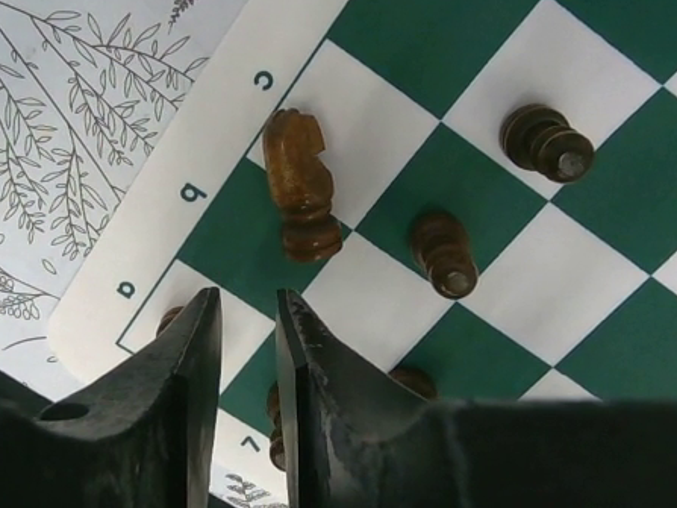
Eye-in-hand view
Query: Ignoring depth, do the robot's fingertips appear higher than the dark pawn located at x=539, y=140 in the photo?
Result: No
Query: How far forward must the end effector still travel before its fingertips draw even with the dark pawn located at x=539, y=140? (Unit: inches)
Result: Around 0.8 in
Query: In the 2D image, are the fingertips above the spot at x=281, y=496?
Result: Yes
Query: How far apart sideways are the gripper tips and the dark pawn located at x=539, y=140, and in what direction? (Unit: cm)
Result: Right 6.7 cm
